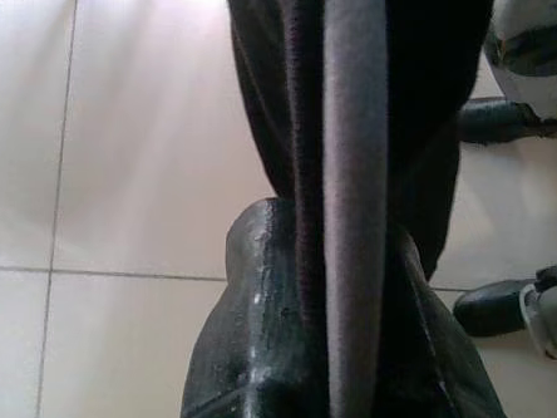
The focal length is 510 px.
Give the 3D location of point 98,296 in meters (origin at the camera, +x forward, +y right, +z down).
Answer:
(0.855, -0.305, 0.148)

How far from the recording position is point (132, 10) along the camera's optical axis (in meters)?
0.897

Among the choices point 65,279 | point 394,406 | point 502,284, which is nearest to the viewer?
point 394,406

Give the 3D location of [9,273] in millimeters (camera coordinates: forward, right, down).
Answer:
(896, -482, 114)

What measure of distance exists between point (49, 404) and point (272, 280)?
93.4cm

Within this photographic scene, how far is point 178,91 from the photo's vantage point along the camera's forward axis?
86.4 cm

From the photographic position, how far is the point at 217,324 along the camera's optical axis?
6.8 centimetres

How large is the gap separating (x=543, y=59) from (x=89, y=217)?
72.7cm

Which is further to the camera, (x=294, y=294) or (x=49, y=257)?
(x=49, y=257)

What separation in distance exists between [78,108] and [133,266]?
0.307 metres

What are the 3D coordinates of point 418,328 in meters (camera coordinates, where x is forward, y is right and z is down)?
(0.063, 0.017, 0.014)

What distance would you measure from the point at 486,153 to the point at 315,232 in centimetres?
74.2

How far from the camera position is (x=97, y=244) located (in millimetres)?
866

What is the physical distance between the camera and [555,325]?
0.432 m

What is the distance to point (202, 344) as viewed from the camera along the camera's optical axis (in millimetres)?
68

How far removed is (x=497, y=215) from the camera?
0.729 metres

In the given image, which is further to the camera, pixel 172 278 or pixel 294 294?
pixel 172 278

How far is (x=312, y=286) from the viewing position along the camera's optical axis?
0.207 ft

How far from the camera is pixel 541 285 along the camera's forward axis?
487 millimetres

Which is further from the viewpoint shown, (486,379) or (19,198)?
(19,198)

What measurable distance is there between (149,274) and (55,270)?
7.12 inches

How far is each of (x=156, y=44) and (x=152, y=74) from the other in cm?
5.6

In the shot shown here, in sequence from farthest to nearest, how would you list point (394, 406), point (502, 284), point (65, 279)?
point (65, 279), point (502, 284), point (394, 406)
